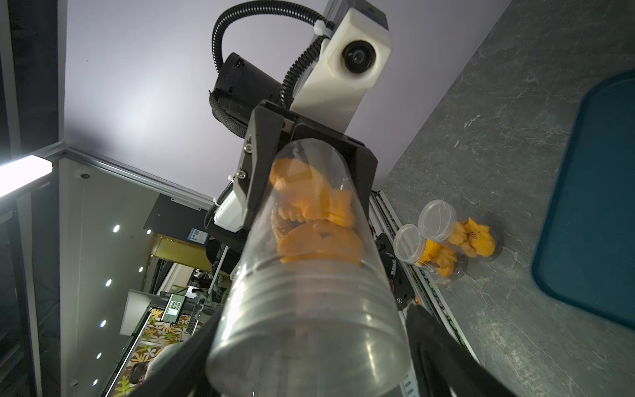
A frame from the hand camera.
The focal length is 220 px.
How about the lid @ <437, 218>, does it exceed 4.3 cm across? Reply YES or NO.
YES
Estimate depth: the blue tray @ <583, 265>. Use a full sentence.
In camera coordinates, the blue tray @ <583, 265> has a depth of 27.9 cm.
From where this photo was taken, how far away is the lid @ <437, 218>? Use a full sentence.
The camera sees the lid @ <437, 218> at a depth of 35.9 cm.
